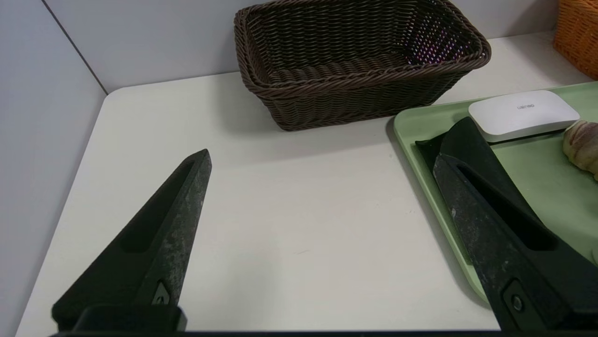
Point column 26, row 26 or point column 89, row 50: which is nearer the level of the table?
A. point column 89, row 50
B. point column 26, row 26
A.
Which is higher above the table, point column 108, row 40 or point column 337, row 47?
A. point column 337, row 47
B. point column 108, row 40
B.
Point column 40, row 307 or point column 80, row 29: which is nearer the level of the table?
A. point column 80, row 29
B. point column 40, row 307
B.
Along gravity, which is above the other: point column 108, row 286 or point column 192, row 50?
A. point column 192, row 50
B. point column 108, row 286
B.
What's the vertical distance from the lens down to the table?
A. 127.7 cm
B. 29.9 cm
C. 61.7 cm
B.
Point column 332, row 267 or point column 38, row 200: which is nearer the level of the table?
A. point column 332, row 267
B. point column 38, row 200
A.
